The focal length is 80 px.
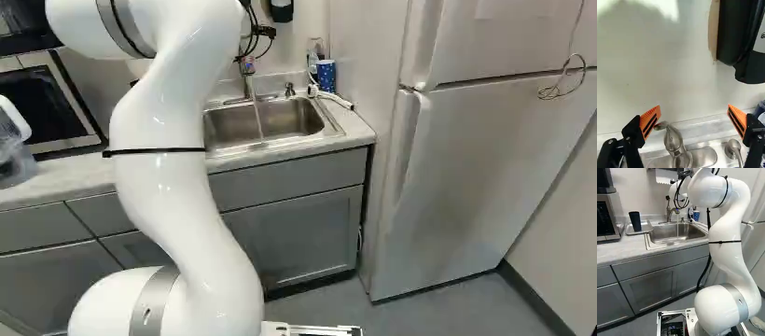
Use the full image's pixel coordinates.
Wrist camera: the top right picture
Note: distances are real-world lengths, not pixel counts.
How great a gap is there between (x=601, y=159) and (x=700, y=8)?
26.8 cm

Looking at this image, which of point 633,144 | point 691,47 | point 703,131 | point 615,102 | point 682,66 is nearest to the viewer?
point 633,144

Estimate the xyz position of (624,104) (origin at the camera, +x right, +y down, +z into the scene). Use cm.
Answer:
(-17.9, 6.6, 29.5)

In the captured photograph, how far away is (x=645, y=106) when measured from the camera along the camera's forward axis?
30.4 cm

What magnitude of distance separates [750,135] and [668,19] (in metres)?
0.242

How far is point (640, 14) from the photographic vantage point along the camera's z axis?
6.92 inches

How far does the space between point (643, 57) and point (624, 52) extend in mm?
40

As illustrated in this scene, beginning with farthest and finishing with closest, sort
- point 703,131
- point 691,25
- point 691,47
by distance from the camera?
1. point 703,131
2. point 691,47
3. point 691,25

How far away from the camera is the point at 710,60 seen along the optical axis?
0.224 metres

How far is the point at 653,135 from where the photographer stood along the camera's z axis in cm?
34.8

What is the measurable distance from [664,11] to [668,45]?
6.1 centimetres

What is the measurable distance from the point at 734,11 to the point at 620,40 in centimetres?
22.7

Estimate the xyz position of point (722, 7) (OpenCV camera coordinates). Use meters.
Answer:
(0.080, -0.149, 0.156)

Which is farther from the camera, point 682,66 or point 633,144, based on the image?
point 682,66

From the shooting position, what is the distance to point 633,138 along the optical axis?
109 millimetres

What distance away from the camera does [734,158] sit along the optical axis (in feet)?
0.894

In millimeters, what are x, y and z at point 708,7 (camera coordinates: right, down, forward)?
(55, -154, 167)

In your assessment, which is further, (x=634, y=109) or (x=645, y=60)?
(x=634, y=109)

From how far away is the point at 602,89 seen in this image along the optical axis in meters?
0.264

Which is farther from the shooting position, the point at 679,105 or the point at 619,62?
the point at 679,105

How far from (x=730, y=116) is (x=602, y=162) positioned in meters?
0.187

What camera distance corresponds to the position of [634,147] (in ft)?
0.318

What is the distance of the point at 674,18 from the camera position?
17.8 cm
